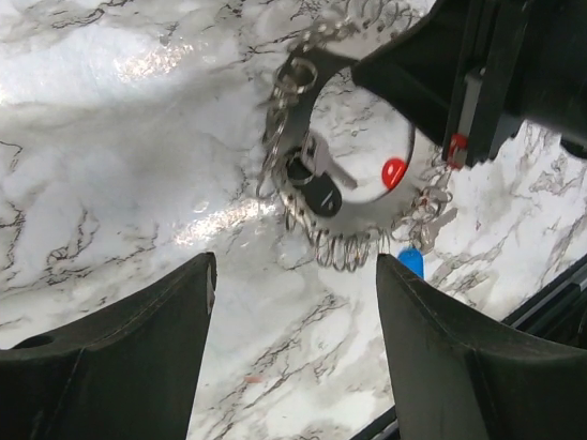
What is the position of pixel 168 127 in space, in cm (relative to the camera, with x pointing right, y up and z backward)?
(-5.9, 4.4, -20.2)

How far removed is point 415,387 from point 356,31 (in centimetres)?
21.5

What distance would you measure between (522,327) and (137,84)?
41.4 cm

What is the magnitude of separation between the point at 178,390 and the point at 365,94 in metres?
0.208

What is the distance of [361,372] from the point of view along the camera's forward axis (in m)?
0.301

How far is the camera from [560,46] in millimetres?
139

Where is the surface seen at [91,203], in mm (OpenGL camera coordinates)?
(-90, 7, -190)

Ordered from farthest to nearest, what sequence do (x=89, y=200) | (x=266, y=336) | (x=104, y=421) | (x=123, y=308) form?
(x=266, y=336)
(x=89, y=200)
(x=123, y=308)
(x=104, y=421)

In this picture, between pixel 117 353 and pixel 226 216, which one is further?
pixel 226 216

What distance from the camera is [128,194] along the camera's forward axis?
0.198 m

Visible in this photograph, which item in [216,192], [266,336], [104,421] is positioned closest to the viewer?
[104,421]

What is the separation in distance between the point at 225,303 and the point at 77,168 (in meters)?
0.101

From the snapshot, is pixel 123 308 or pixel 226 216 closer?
pixel 123 308

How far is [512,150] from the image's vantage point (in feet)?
1.164

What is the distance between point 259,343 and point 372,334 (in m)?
0.091

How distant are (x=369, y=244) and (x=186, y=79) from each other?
6.13 inches

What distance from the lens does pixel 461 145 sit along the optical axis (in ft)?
0.601

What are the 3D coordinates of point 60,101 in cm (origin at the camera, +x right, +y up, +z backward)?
(-9.7, 5.0, -17.7)

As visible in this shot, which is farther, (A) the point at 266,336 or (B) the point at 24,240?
(A) the point at 266,336

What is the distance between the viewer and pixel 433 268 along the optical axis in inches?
12.74

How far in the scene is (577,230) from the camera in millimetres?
445

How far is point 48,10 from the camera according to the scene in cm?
17.0

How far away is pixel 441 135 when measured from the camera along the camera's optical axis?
0.666ft
